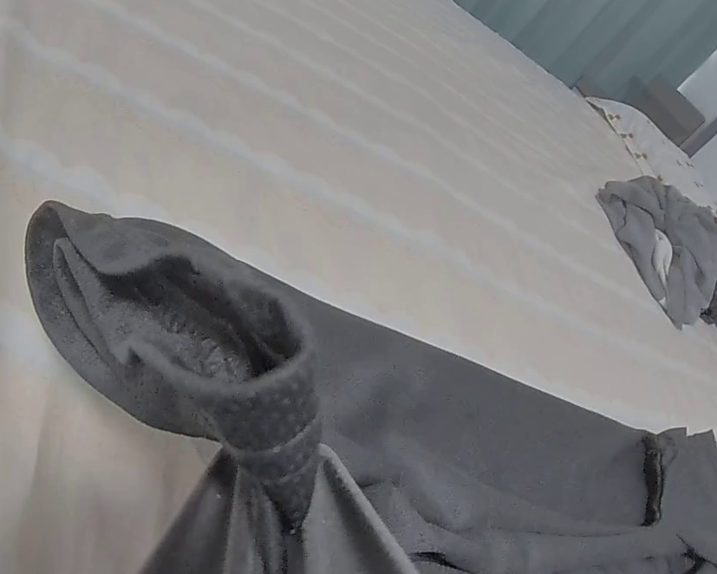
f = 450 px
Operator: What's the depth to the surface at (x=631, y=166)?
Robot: Its depth is about 104.5 cm.
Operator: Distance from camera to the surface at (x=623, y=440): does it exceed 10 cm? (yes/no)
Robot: yes
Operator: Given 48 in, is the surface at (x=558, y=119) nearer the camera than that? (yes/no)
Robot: yes
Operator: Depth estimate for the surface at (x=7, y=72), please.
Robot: 16.4 cm.
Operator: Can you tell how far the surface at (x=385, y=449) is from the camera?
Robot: The camera is 18.6 cm from the surface at (x=385, y=449).
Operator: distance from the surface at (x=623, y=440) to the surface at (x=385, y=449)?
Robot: Straight line: 22.2 cm.
